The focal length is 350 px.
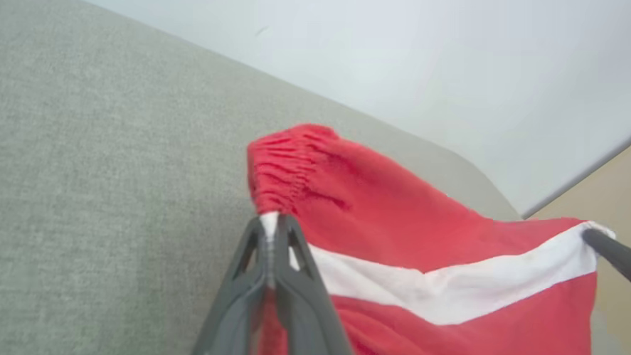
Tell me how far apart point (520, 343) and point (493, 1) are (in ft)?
2.211

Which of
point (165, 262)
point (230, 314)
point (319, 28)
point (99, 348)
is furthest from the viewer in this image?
point (319, 28)

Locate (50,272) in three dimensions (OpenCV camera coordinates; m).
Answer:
(-0.108, 0.038, 0.124)

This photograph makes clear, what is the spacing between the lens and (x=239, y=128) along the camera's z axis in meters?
0.280

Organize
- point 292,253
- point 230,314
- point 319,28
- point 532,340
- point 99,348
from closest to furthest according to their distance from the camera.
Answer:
point 230,314 → point 292,253 → point 99,348 → point 532,340 → point 319,28

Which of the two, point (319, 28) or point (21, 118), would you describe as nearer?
point (21, 118)

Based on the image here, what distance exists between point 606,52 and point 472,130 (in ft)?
1.101

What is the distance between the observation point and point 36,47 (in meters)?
0.209

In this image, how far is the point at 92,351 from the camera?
0.116 m

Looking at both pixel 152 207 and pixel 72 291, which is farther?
pixel 152 207

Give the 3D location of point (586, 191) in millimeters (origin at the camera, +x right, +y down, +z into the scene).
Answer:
(894, 49, 1253)

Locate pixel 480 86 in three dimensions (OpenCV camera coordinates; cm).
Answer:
(35.9, -19.8, 83.9)

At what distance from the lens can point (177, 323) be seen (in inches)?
5.62

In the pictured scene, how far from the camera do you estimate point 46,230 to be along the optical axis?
0.437ft

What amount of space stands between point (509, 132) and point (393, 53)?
1.547 ft

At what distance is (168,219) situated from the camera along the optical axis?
6.92 inches

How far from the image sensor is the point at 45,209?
139mm

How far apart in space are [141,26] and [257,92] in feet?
0.416

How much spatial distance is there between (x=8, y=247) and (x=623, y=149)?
156.8cm

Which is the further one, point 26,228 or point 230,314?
point 26,228

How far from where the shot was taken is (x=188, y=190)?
0.651 ft

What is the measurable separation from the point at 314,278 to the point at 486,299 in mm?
177

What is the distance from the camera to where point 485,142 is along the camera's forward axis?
0.982 m
